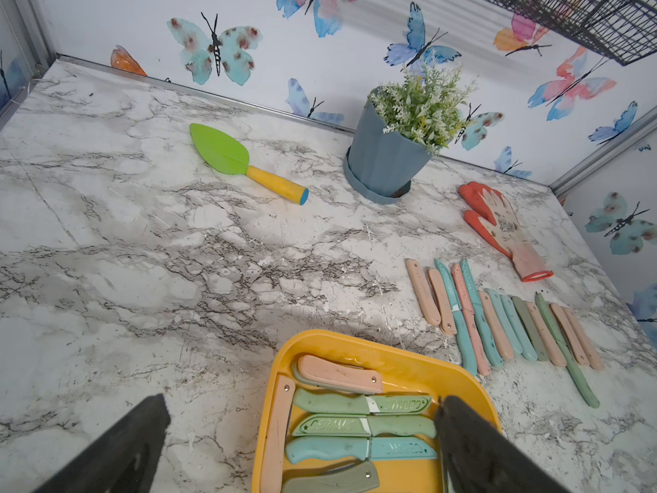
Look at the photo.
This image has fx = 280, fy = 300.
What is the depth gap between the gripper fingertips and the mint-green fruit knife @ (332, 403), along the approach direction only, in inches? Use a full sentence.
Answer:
For the fingertips to be even with the mint-green fruit knife @ (332, 403), the arm must advance 5.0 in.
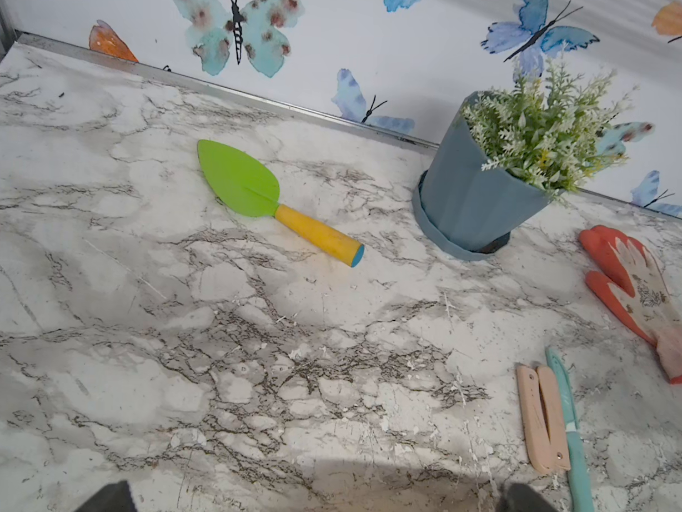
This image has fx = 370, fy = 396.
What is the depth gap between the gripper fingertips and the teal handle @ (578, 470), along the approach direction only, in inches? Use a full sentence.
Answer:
For the fingertips to be even with the teal handle @ (578, 470), the arm must advance 7.4 in.
